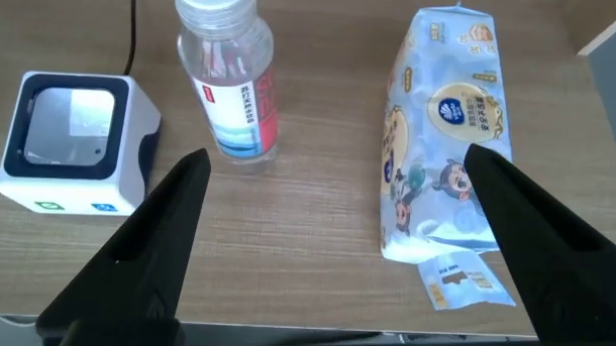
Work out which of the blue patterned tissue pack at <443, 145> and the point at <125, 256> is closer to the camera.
The point at <125, 256>.
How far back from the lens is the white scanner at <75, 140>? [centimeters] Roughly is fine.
Roughly 28 cm.
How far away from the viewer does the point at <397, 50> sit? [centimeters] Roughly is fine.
Roughly 44 cm.
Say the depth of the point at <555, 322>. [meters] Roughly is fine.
Roughly 0.08 m.
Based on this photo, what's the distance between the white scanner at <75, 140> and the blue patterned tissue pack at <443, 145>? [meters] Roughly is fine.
Roughly 0.31 m.
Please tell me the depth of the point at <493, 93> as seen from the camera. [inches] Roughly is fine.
Roughly 11 in.
